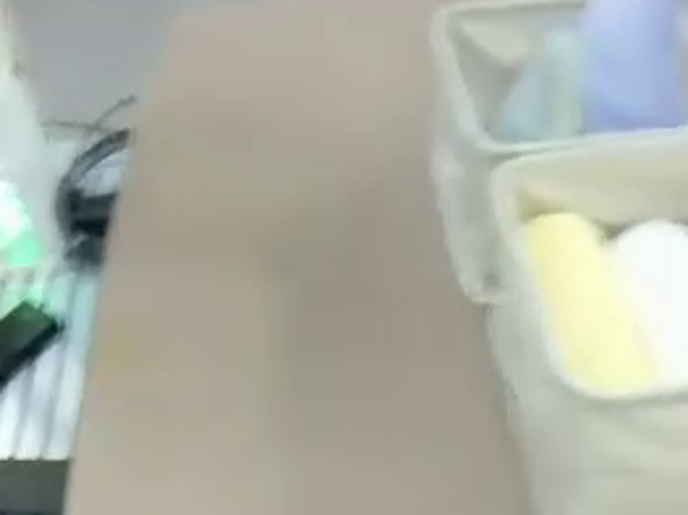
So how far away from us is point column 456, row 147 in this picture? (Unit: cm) About 70.2cm.
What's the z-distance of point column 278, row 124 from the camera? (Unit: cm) About 92.4cm.
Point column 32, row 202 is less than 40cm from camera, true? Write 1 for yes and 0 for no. 0
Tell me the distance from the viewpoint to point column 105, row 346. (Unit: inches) About 28.4in.
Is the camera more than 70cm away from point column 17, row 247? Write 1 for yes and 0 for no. 1
